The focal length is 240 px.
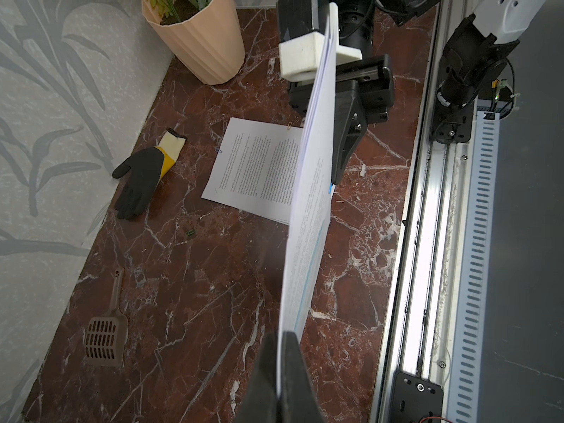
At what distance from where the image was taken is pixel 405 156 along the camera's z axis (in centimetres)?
49.2

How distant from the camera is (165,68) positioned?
2.399ft

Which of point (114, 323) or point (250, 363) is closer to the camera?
point (250, 363)

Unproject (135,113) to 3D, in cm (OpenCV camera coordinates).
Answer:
(-42.1, -26.3, 67.6)

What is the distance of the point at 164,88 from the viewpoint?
27.53 inches

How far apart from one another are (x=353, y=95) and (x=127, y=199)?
0.590 metres

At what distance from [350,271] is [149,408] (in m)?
0.475

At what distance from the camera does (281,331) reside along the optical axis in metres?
0.083

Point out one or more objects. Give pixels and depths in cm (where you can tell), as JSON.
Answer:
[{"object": "bluish paperclip", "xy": [219, 150], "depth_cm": 59.8}, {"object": "blue paperclip", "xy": [331, 188]}, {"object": "brown slotted scoop", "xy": [105, 334], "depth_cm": 51.2}, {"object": "yellow paperclip", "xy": [289, 126], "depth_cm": 57.1}, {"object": "blue-highlighted document", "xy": [306, 238]}]

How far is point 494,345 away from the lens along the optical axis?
38.3cm

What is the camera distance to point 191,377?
0.473 meters

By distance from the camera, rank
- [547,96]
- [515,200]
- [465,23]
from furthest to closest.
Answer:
[547,96] → [515,200] → [465,23]

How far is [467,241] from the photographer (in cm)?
42.7

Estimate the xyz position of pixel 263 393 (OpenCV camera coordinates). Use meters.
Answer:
(-0.005, 0.047, 0.065)

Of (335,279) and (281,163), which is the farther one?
(281,163)

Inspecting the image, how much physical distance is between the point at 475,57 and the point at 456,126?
12.5 centimetres

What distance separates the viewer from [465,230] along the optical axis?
432 mm

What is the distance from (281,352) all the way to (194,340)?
1.623ft
